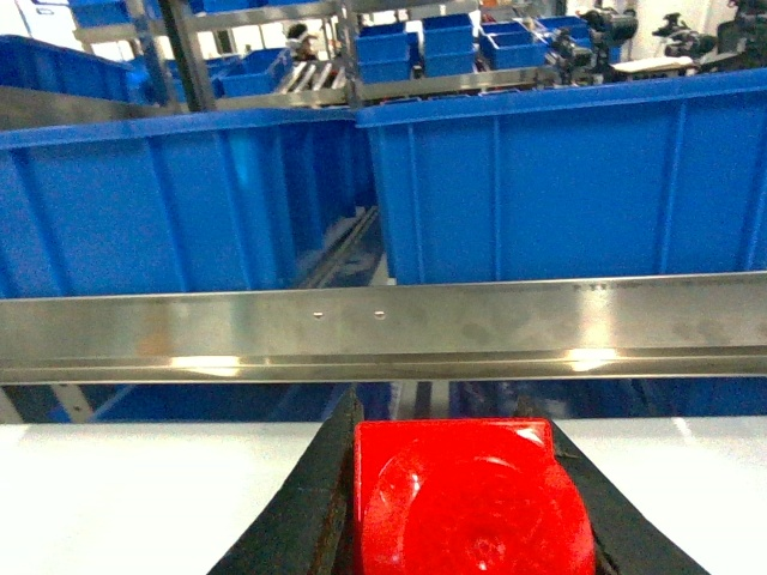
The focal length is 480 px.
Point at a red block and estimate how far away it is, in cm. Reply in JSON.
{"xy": [461, 496], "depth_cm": 6.4}
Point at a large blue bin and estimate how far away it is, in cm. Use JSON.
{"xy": [46, 68], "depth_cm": 89.2}
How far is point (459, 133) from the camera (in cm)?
37.5
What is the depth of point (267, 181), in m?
0.422
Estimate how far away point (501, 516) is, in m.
0.062
